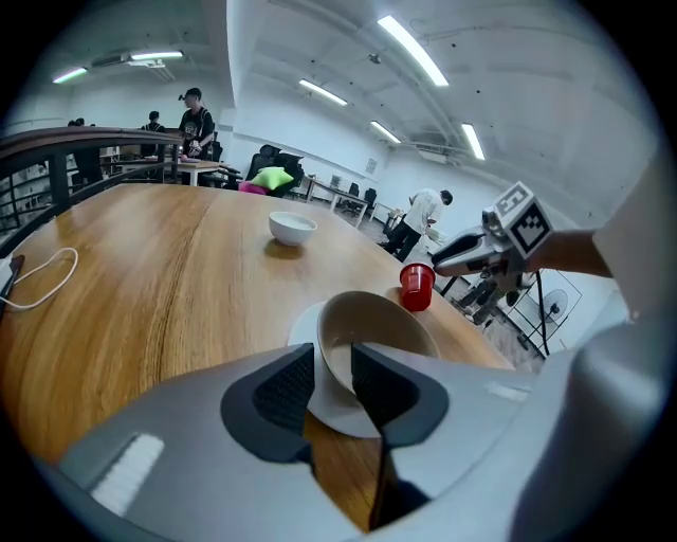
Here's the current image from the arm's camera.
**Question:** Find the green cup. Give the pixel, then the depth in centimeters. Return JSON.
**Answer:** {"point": null, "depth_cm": null}

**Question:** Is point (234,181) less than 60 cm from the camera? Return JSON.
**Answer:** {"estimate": false}

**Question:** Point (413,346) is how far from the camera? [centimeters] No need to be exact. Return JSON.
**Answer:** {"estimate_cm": 13}

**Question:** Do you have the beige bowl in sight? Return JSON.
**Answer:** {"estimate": true}

